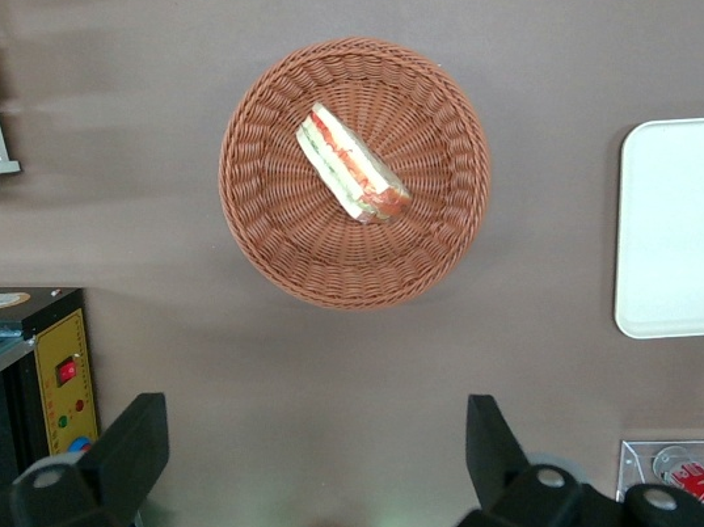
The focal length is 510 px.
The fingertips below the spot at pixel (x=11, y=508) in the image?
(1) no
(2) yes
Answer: (1)
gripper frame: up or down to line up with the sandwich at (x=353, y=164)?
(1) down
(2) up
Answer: (2)
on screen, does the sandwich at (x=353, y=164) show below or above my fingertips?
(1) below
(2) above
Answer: (2)
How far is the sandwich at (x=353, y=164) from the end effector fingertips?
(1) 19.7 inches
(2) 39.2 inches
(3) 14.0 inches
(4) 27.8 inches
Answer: (3)
